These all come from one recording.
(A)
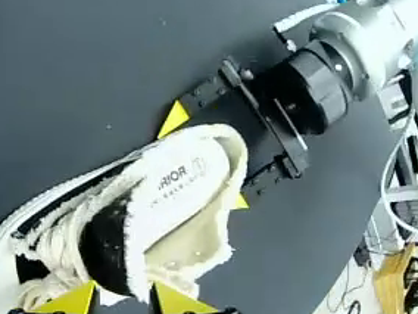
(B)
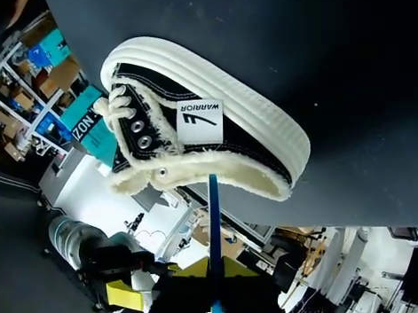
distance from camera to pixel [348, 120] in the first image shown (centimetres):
50.8
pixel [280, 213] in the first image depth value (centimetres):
37.0
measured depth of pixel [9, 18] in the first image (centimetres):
23.2
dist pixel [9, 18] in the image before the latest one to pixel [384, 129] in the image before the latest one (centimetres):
69.1
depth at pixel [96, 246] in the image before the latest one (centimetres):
15.9
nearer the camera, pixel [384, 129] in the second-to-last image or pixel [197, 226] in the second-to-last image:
pixel [197, 226] in the second-to-last image
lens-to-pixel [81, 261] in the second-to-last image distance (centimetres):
15.5
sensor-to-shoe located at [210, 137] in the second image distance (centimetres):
13.7
